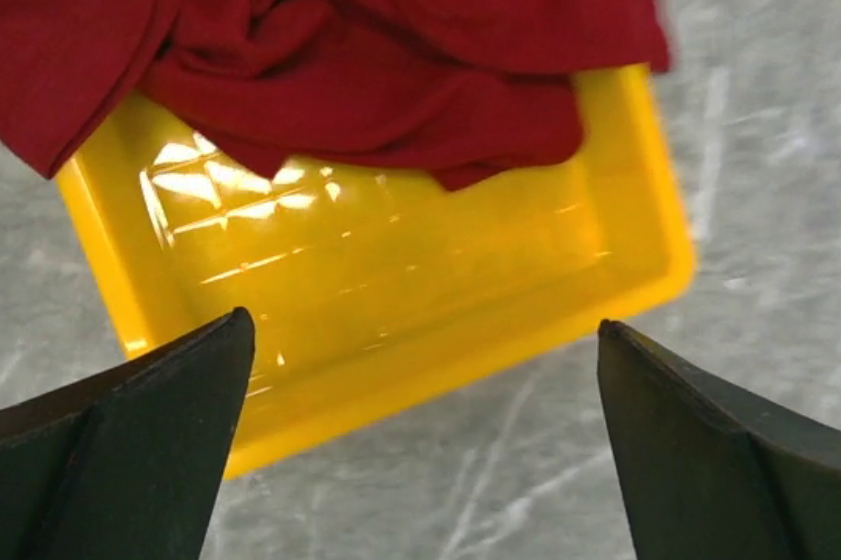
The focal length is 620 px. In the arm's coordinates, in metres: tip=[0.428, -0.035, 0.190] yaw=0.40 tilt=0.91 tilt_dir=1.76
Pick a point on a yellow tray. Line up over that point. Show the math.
Yellow tray: at (392, 291)
Going straight down, the gripper lands at: (349, 291)
Gap right in the image: about 0.023 m
Gap up in the image: about 0.000 m
Image right, in the arm's axes = (cos(yaw), sin(yaw)) = (cos(0.40), sin(0.40)) = (0.921, 0.389)
Image up, in the arm's axes = (-sin(yaw), cos(yaw)) = (-0.389, 0.921)
Move = gap right * image right + gap up * image up = 0.023 * (0.921, 0.389) + 0.000 * (-0.389, 0.921) = (0.021, 0.009) m
New position = tip + move = (0.428, -0.035) + (0.021, 0.009) = (0.449, -0.026) m
Distance to move = sqrt(0.021^2 + 0.009^2) = 0.023 m
Lined up before the move (within 0.02 m)? 0.023 >= 0.02, so no
